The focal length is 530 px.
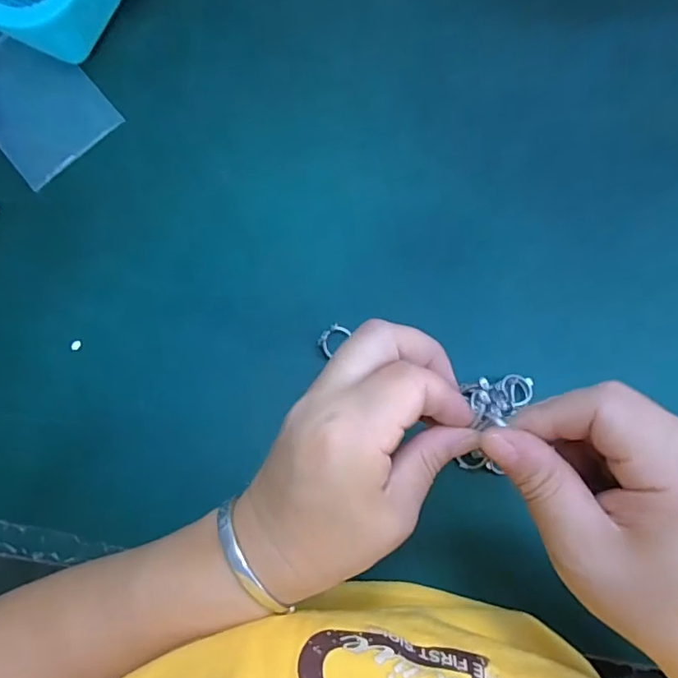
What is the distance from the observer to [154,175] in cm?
36.5

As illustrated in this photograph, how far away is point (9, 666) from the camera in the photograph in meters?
0.189

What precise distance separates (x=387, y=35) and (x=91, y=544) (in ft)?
1.322

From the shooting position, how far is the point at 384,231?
0.366 meters

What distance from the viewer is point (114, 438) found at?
12.99 inches

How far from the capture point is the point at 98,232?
13.96 inches

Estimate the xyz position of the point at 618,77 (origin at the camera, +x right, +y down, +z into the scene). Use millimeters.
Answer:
(181, -170, 387)

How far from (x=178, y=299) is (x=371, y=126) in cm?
17.8

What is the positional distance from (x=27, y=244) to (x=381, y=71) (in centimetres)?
27.4

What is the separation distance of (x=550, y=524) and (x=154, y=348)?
0.252m

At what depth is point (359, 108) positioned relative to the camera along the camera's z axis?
386mm

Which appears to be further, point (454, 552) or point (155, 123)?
point (155, 123)

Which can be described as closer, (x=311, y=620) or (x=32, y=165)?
(x=311, y=620)

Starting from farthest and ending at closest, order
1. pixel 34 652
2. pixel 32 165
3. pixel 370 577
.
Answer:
pixel 32 165
pixel 370 577
pixel 34 652

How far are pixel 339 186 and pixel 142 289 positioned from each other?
150 mm

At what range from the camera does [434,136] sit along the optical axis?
1.261 ft

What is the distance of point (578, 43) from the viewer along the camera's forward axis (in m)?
0.390

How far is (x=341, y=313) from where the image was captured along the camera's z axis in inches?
13.61

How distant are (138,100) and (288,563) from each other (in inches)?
13.17

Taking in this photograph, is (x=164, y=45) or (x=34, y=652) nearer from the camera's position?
(x=34, y=652)

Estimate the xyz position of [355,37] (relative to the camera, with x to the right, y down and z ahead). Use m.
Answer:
(0.009, -0.210, 0.399)

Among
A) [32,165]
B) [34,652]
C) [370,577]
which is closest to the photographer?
[34,652]

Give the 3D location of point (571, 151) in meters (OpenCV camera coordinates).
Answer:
(0.152, -0.122, 0.381)
